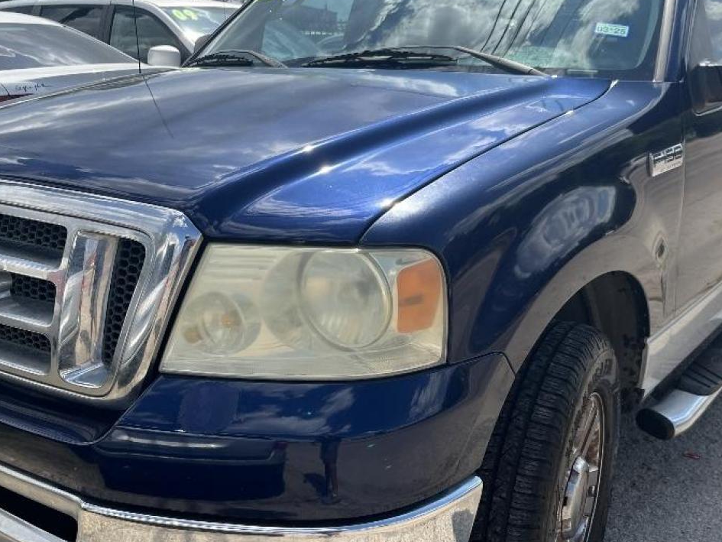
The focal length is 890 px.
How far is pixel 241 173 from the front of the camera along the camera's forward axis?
5.63ft

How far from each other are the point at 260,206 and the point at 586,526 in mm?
1325

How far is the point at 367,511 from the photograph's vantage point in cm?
155

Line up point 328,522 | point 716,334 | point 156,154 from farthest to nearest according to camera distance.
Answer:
point 716,334, point 156,154, point 328,522

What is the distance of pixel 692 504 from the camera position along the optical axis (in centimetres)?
300

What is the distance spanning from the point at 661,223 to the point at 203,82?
4.35 feet

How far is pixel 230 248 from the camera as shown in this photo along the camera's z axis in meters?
1.60

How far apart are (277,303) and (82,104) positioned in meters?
1.07

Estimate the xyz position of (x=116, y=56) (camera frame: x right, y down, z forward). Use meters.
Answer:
(-1.75, -1.53, 6.39)

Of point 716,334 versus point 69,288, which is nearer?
point 69,288

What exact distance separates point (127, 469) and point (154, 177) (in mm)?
554

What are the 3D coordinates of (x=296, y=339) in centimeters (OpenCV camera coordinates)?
(-12, 12, 158)

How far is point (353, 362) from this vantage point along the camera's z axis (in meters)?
1.56

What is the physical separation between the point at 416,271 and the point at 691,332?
166cm

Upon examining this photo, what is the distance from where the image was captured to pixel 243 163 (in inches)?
69.3

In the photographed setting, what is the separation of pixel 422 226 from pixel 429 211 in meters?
0.04

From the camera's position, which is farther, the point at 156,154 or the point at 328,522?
the point at 156,154

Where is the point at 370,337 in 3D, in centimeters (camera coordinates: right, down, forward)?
(2, 12, 157)

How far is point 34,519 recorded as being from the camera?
5.84 ft

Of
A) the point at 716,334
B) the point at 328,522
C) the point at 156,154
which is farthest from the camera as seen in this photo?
the point at 716,334

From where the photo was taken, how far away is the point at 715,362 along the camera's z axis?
10.5 ft

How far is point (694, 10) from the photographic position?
273 cm
